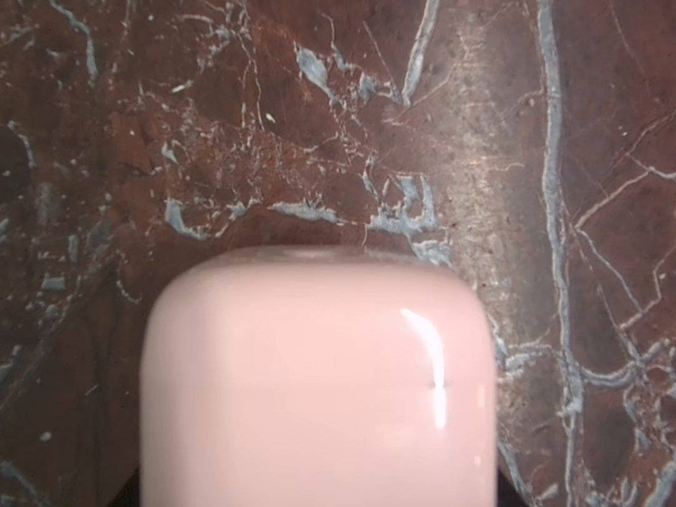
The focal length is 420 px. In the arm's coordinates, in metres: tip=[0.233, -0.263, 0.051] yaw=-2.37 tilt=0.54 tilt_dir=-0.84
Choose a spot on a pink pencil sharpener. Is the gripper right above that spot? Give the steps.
Pink pencil sharpener: at (318, 414)
Where the gripper would land: (314, 439)
Gap right in the image ≈ 0.000 m
Gap up in the image ≈ 0.021 m
Image right, in the arm's axes = (cos(yaw), sin(yaw)) = (cos(-2.37), sin(-2.37)) = (-0.717, -0.697)
Image up, in the arm's axes = (-sin(yaw), cos(yaw)) = (0.697, -0.717)
Move = gap right * image right + gap up * image up = 0.000 * (-0.717, -0.697) + 0.021 * (0.697, -0.717) = (0.015, -0.015) m
Target = tip + move = (0.233, -0.263) + (0.015, -0.015) = (0.248, -0.278) m
Length of the move = sqrt(0.015^2 + (-0.015)^2) = 0.021 m
Lined up (within 0.02 m)? 0.021 >= 0.02, so no
